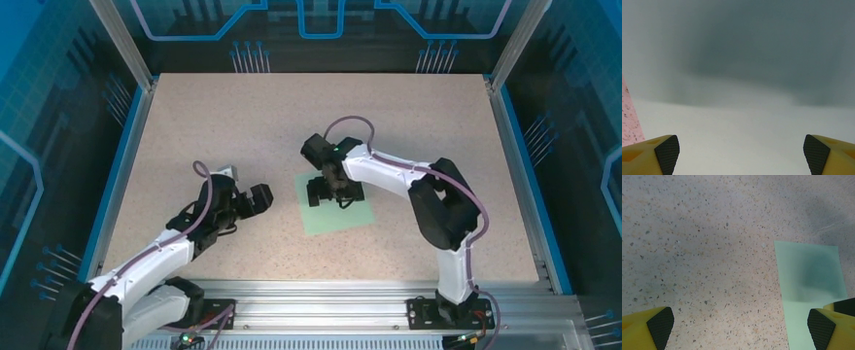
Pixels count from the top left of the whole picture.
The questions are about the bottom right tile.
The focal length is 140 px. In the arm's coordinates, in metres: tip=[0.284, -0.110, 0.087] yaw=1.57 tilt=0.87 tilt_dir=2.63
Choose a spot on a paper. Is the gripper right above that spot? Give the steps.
Paper: pixel (807, 284)
Where the gripper would land: (706, 308)
Gap right in the image: about 0.179 m
Gap up in the image: about 0.036 m
Image right, in the arm's axes = (cos(yaw), sin(yaw)) = (cos(1.57), sin(1.57)) = (0.001, 1.000)
Image up, in the arm's axes = (-sin(yaw), cos(yaw)) = (-1.000, 0.001)
Move = gap right * image right + gap up * image up = 0.179 * (0.001, 1.000) + 0.036 * (-1.000, 0.001) = (-0.036, 0.179) m
Target = tip + move = (0.284, -0.110) + (-0.036, 0.179) = (0.248, 0.069) m
Length of the move = sqrt((-0.036)^2 + 0.179^2) = 0.183 m
Lined up (within 0.02 m)? 0.183 >= 0.02, so no
